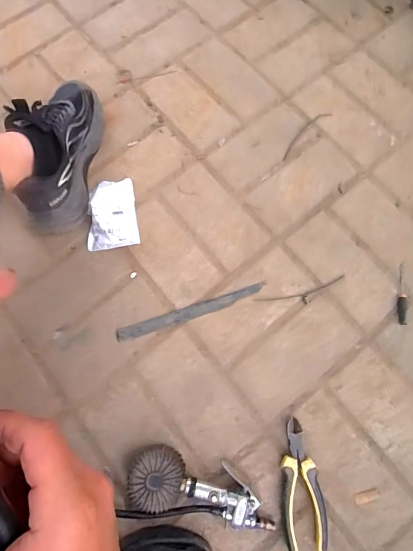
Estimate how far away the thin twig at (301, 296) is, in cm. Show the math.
Opposite edges: (255, 300), (344, 276)
Actual size parallel to the image plane ≈ 14.3 cm
Size in the image = sqrt((344 - 255)^2 + (300 - 276)^2) = 92 px
Focal length ≈ 350 px
Depth = focal length * actual size / size in the image = 350 * 14.3 / 92 = 54.4 cm
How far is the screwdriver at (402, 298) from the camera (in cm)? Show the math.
Opposite edges: (402, 264), (402, 325)
Actual size parallel to the image plane ≈ 9.4 cm
Size in the image = 325 - 264 = 61 px
Depth = focal length * actual size / size in the image = 350 * 9.4 / 61 = 53.9 cm
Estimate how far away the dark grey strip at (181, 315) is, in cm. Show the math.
Opposite edges: (116, 337), (263, 286)
Actual size parallel to the image plane ≈ 23.7 cm
Size in the image = sqrt((263 - 116)^2 + (337 - 286)^2) = 156 px
Depth = focal length * actual size / size in the image = 350 * 23.7 / 156 = 53.2 cm
